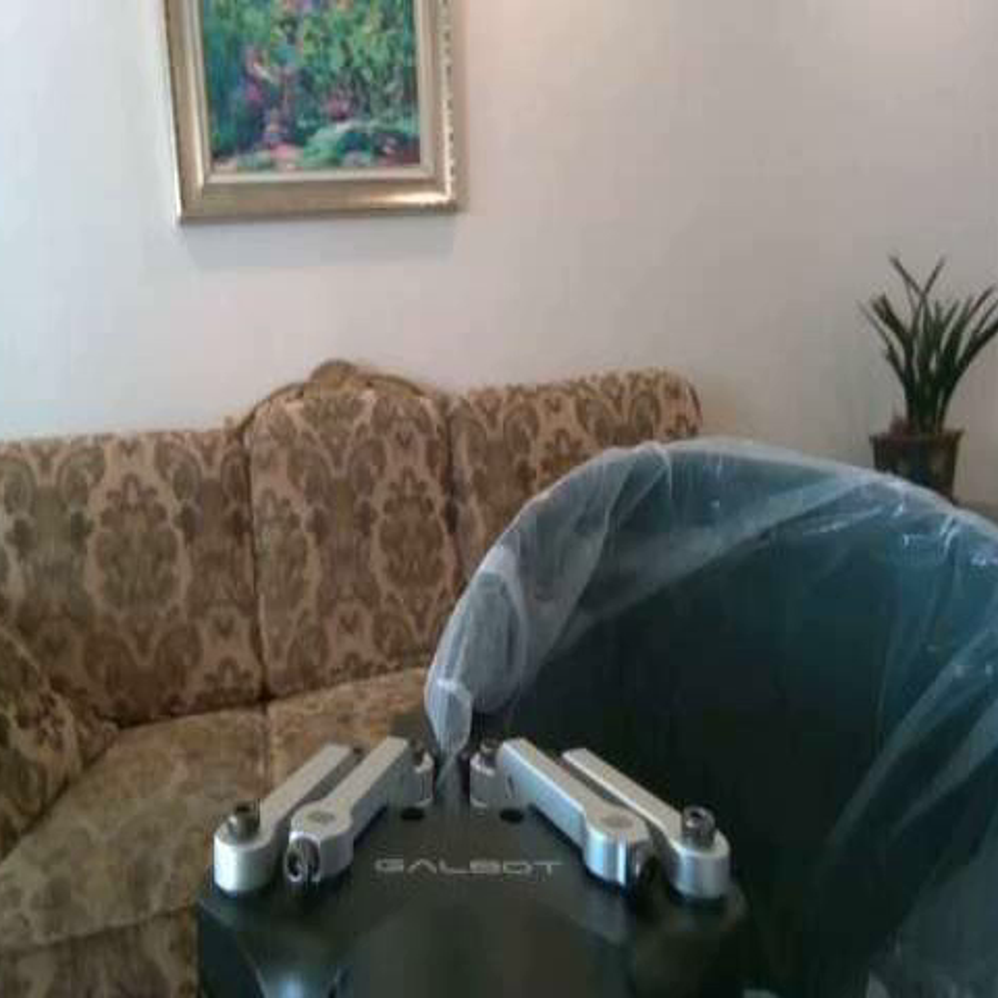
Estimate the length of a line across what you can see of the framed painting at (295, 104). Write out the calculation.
Physical span ~ 77.7 cm
Endpoints: (175, 110), (451, 98)
Span in pixels = sqrt((451 - 175)**2 + (110 - 98)**2) = 276 px
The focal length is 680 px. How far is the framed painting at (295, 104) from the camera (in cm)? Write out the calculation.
Distance = focal length * physical span / span in pixels = 680 * 77.7 / 276 = 191.4 cm
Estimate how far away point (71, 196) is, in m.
1.783
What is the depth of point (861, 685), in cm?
25.2
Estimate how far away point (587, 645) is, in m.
0.260
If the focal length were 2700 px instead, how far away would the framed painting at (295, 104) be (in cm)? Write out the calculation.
Distance = focal length * physical span / span in pixels = 2700 * 77.7 / 276 = 760.1 cm
